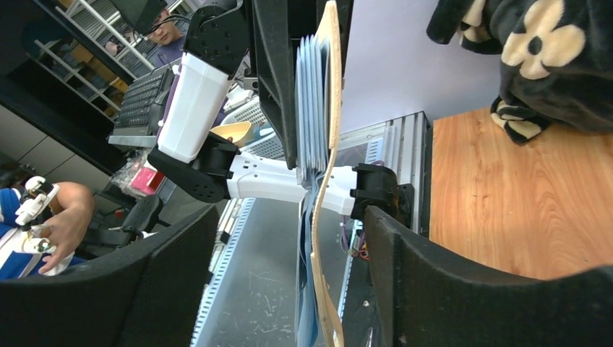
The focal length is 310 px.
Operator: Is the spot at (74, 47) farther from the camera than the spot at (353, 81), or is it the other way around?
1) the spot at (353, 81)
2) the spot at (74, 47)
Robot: 2
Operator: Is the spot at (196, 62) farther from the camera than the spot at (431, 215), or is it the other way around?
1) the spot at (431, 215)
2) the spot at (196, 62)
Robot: 1
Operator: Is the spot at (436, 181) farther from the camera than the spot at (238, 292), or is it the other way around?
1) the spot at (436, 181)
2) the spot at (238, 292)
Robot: 2
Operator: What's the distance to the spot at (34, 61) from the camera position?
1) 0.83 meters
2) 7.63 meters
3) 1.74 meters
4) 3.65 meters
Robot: 4
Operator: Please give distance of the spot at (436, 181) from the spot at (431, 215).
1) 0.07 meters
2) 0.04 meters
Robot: 1
